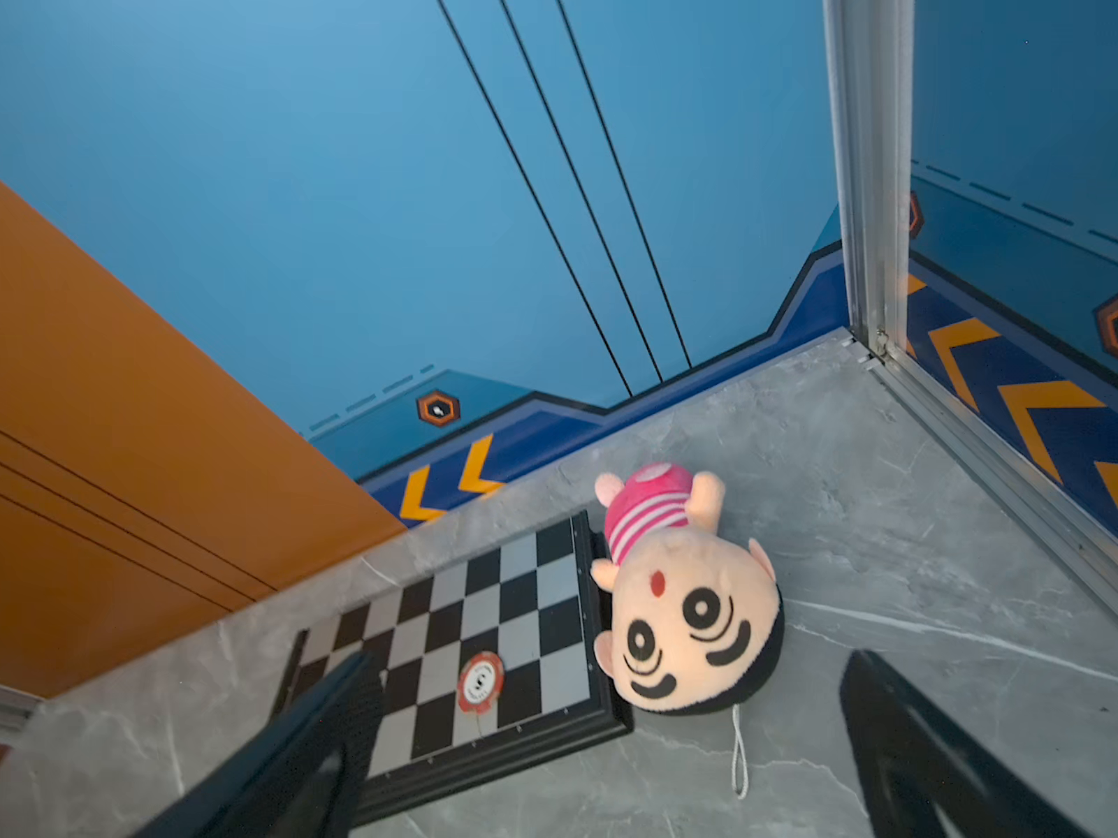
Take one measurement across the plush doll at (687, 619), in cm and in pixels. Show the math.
Physical size ≈ 15.8 cm
Endpoints: (687, 472), (687, 714)
Size in the image = 714 - 472 = 242 px
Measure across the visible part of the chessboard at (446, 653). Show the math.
Physical size ≈ 16.9 cm
Endpoints: (420, 579), (492, 779)
Size in the image = √((492 - 420)² + (779 - 579)²) = 213 px
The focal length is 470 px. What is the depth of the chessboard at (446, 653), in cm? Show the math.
Depth = focal length · physical size / size in the image = 470 · 16.9 / 213 = 37.3 cm
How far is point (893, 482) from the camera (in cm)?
36.7
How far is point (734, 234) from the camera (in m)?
0.443
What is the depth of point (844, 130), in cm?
39.4
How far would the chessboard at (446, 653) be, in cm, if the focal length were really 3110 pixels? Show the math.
Depth = focal length · physical size / size in the image = 3110 · 16.9 / 213 = 246.8 cm
